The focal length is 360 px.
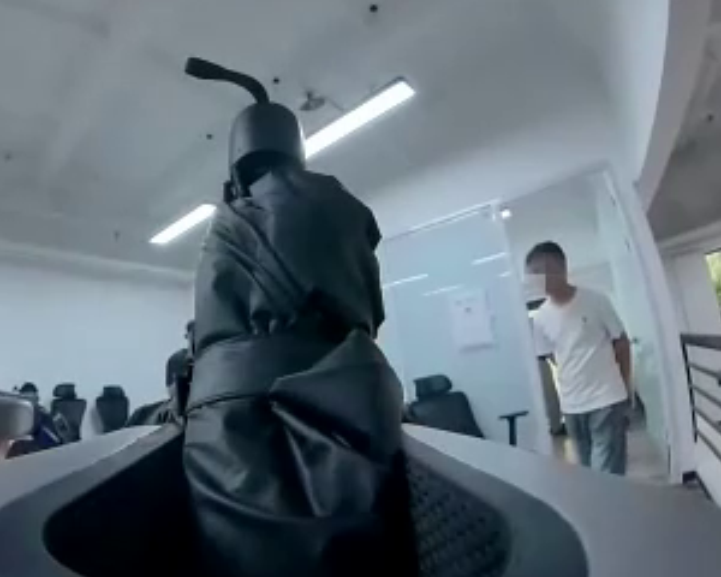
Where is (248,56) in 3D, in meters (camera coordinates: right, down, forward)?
(-0.885, -1.951, 2.590)

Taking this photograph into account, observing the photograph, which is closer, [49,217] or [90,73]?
[90,73]

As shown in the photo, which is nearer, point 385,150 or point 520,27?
point 520,27

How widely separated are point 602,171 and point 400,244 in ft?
6.111

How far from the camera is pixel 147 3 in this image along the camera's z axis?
1868 millimetres

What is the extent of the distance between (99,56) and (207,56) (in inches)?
37.00

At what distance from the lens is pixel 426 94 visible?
3.270 meters

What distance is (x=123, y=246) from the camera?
424.0 centimetres

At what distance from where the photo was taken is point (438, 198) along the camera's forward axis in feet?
11.139

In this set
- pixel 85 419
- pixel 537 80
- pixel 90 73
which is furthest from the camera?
pixel 85 419

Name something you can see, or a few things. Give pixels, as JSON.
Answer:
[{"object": "umbrella", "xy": [277, 400]}]

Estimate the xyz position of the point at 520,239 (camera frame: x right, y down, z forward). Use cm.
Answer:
(145.7, -42.1, 325.2)

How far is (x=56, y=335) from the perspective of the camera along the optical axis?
3.514 m

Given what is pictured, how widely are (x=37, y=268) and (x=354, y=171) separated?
409.8 cm

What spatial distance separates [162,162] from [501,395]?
418.7cm

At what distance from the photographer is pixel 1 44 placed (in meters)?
1.637

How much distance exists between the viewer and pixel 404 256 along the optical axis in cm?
351.0

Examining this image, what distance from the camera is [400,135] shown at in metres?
3.622
